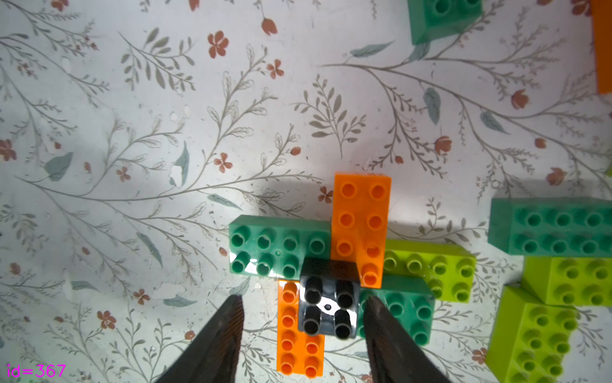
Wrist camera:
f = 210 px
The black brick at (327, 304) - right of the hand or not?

Yep.

